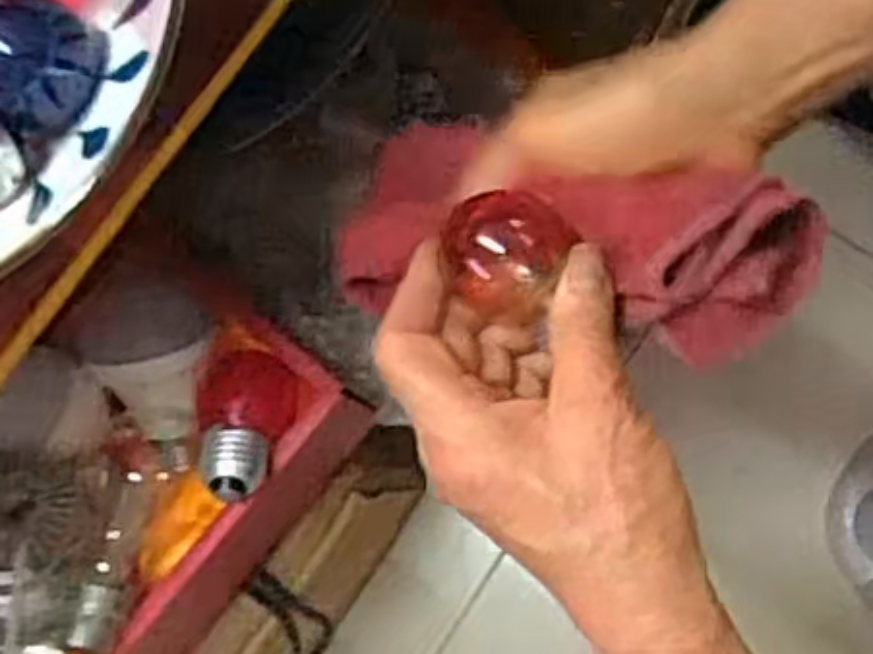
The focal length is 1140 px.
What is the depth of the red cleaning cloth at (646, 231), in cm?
37.4
